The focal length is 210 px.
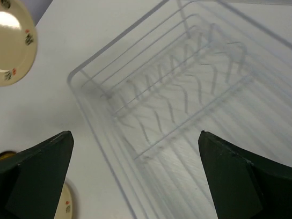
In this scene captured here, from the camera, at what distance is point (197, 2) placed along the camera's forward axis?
0.516 m

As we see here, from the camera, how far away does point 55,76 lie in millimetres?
593

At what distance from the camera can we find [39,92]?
590mm

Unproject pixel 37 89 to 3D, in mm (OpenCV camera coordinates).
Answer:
(-317, -57, 597)

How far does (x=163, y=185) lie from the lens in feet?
1.250

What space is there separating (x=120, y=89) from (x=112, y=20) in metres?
0.237

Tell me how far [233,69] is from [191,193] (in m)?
0.248

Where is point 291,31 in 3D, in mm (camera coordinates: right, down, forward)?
(276, -149, 411)

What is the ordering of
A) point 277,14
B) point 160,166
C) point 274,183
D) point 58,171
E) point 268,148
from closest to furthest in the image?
point 274,183
point 58,171
point 268,148
point 160,166
point 277,14

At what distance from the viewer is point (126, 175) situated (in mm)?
408

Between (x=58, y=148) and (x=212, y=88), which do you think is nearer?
(x=58, y=148)

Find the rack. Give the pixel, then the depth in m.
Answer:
(125, 31), 0.523 m

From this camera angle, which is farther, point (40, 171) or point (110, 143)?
point (110, 143)

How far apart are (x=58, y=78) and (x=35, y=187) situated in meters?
0.542

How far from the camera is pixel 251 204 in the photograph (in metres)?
0.082

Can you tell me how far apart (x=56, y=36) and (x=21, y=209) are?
0.691m

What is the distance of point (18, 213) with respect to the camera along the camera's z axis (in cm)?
8.0

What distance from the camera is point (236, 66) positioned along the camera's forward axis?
42.2cm
